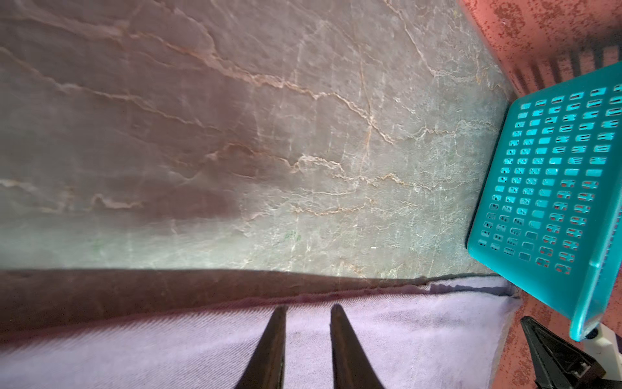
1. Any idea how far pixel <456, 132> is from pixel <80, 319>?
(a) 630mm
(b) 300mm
b
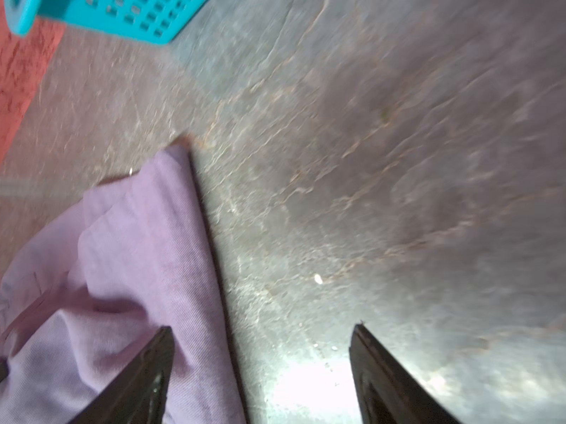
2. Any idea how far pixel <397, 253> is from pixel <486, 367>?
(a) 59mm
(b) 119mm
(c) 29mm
a
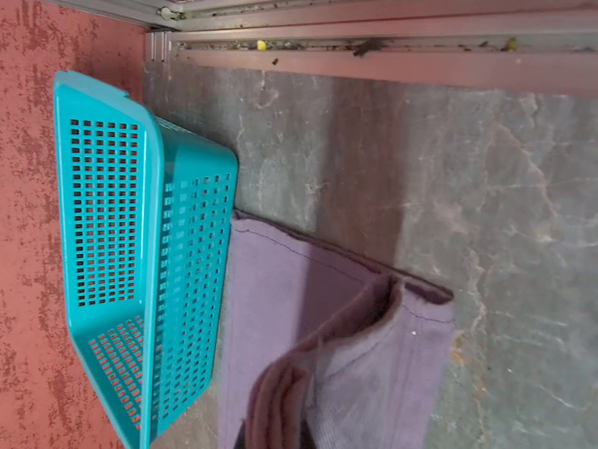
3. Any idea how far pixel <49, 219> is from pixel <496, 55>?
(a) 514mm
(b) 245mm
a
